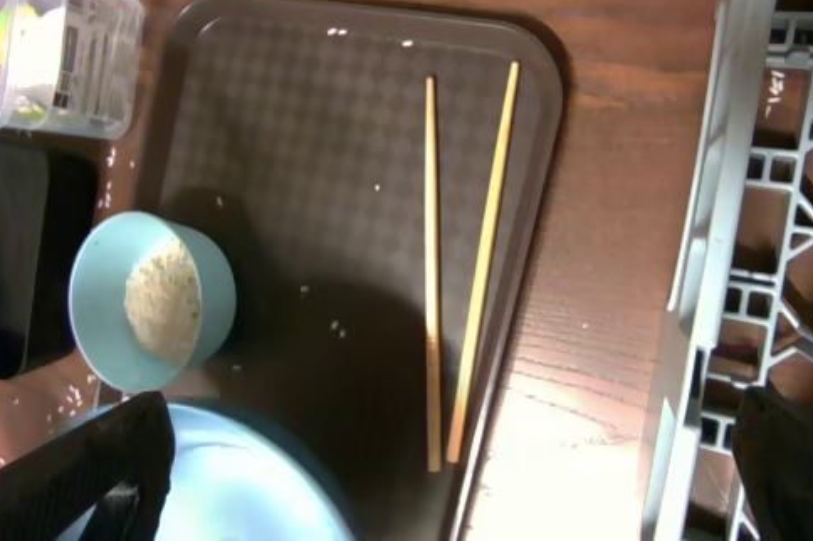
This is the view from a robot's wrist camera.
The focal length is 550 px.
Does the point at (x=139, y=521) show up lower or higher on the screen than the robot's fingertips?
lower
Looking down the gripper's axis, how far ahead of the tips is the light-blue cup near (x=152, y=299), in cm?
27.2 cm
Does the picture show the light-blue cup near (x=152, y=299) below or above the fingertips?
above
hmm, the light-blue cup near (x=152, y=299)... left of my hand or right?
left
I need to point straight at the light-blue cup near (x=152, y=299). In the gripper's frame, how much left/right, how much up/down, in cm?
22.7 cm left, 13.8 cm down
